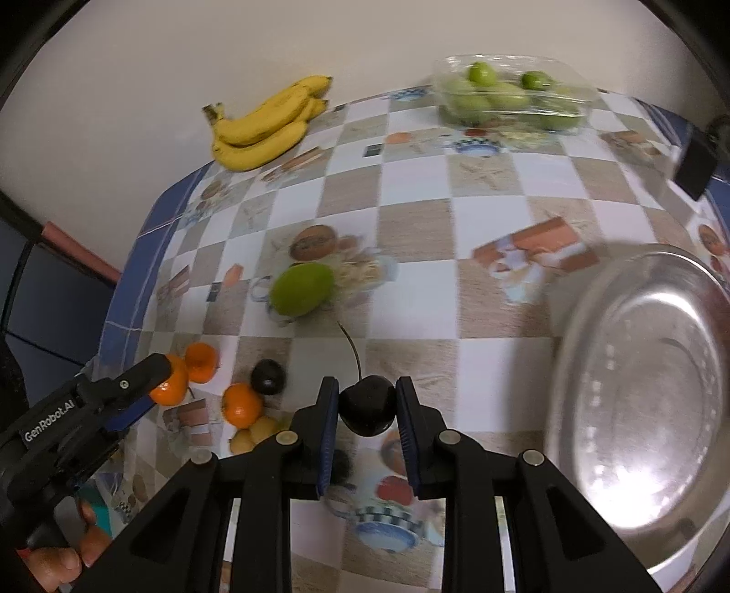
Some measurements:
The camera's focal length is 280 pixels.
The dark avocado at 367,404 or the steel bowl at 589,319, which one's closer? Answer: dark avocado
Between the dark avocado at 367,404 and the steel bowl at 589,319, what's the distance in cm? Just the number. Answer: 15.6
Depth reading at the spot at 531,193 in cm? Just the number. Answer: 19.1
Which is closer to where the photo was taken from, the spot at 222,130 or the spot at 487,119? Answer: spot at 487,119
